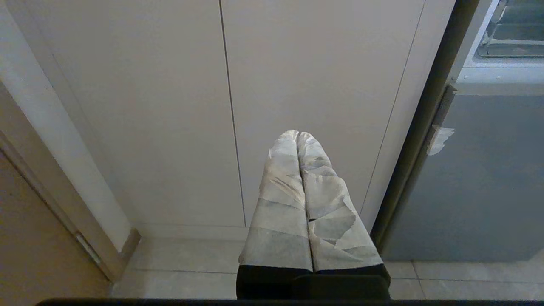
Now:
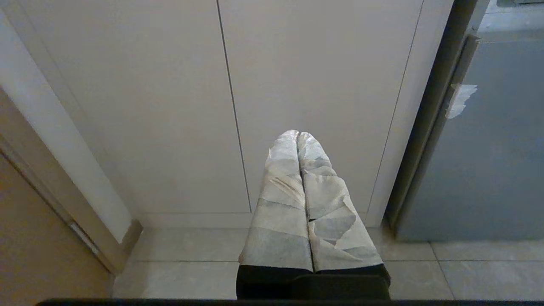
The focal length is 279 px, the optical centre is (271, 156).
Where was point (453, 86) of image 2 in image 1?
[434, 126]
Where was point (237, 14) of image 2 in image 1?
[242, 52]
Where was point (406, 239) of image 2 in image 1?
[390, 257]
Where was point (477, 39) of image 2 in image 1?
[454, 90]
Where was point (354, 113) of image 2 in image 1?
[346, 142]
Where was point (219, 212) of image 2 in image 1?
[216, 225]
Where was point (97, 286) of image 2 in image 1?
[96, 293]
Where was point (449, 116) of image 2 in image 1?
[429, 153]
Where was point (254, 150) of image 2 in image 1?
[251, 171]
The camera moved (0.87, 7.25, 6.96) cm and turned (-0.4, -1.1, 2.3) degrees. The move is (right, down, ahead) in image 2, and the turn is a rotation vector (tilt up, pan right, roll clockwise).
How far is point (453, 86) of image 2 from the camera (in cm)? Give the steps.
Match in image 1: (434, 126)
Lens distortion: small
Without the rotation = (434, 126) rotated by (0.4, 1.1, -2.3) degrees = (440, 117)
Parallax in y = 117 - 86 = 31 px
Pixels from centre = 117 - 156 = -39 px
Depth = (focal length * move down - pixels from centre * move ahead) / parallax = (279 * 7.25 - (-39) * 6.96) / 31 = (2022.75 - (-271.44)) / 31 = 2294.19 / 31 = 74.0 cm
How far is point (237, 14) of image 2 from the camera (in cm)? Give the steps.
Match in image 1: (242, 52)
Lens distortion: small
Without the rotation = (242, 52) rotated by (0.4, 1.1, -2.3) degrees = (243, 51)
Parallax in y = 51 - 14 = 37 px
Pixels from centre = 51 - 156 = -105 px
Depth = (focal length * move down - pixels from centre * move ahead) / parallax = (279 * 7.25 - (-105) * 6.96) / 37 = (2022.75 - (-730.8)) / 37 = 2753.55 / 37 = 74.4 cm
